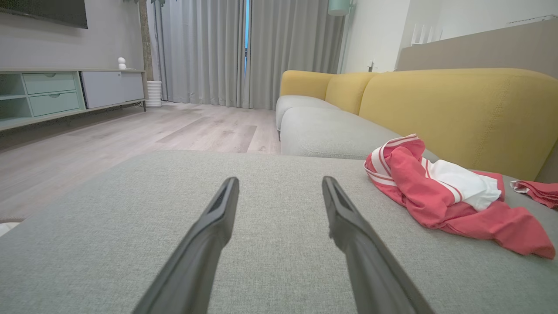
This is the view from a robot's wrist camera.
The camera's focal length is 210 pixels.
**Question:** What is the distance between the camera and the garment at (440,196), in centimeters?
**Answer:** Somewhere near 28.7 cm.

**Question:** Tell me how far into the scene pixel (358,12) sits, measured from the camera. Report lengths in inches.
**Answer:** That's 106.8 in.

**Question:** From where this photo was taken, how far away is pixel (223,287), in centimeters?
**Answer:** 19.8 cm from the camera.

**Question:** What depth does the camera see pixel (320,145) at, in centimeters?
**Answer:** The camera is 75.6 cm from pixel (320,145).

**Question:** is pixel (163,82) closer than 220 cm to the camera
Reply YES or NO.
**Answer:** NO.

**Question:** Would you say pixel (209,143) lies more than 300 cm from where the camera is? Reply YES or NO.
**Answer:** NO.

